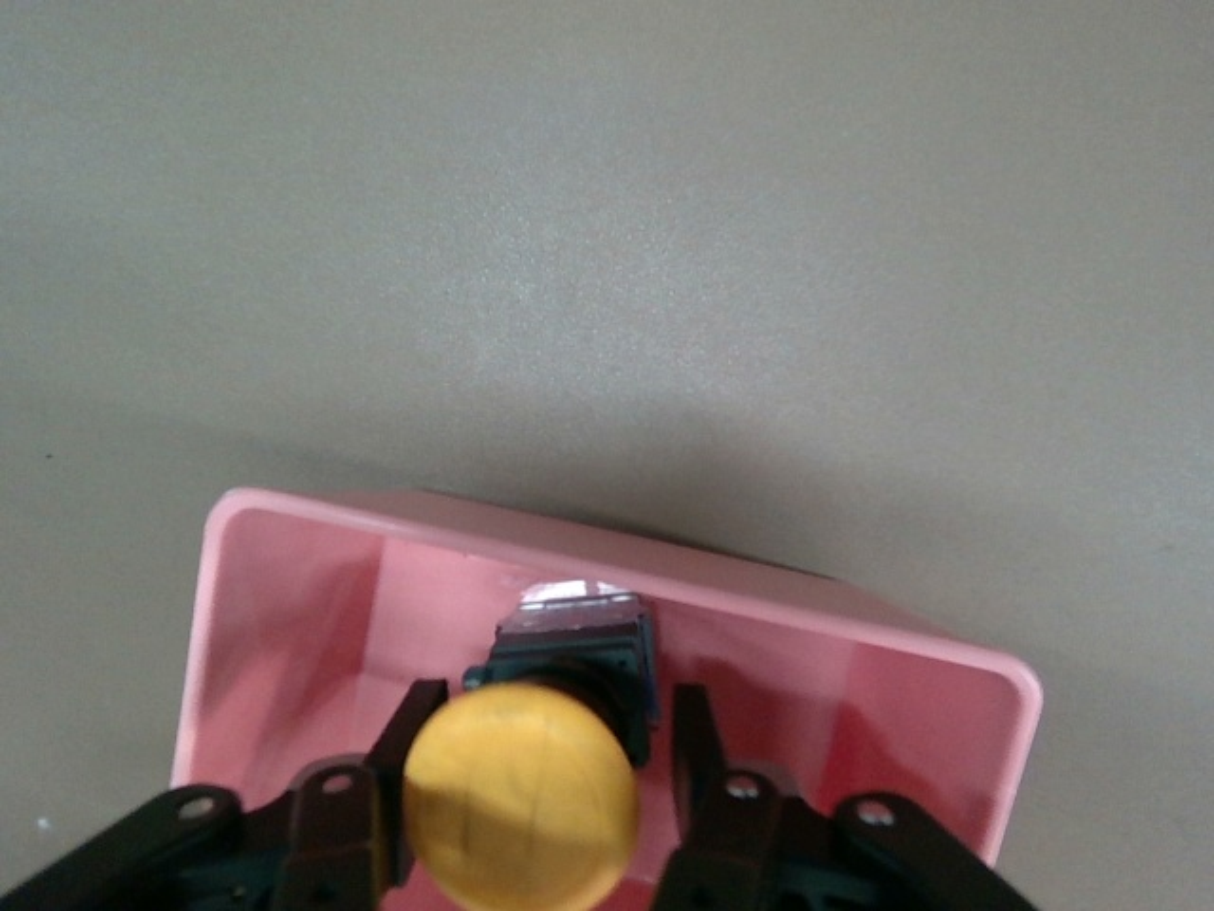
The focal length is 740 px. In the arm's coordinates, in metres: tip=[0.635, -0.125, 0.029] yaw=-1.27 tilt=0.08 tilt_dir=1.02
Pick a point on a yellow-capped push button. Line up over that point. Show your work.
Yellow-capped push button: pixel (520, 792)
Where the gripper would land: (563, 725)
Gap right in the image ~ -0.001 m
Gap up in the image ~ 0.011 m (measured in the arm's xy plane; from this camera angle, the point appears below the landing spot)
Image right, in the arm's axes = (cos(yaw), sin(yaw)) = (cos(-1.27), sin(-1.27)) = (0.296, -0.955)
Image up, in the arm's axes = (-sin(yaw), cos(yaw)) = (0.955, 0.296)
Move = gap right * image right + gap up * image up = -0.001 * (0.296, -0.955) + 0.011 * (0.955, 0.296) = (0.010, 0.004) m
New position = tip + move = (0.635, -0.125) + (0.010, 0.004) = (0.645, -0.121) m
Length of the move = sqrt(0.010**2 + 0.004**2) = 0.011 m
Already lined up (within 0.02 m)? 0.011 < 0.02, so yes
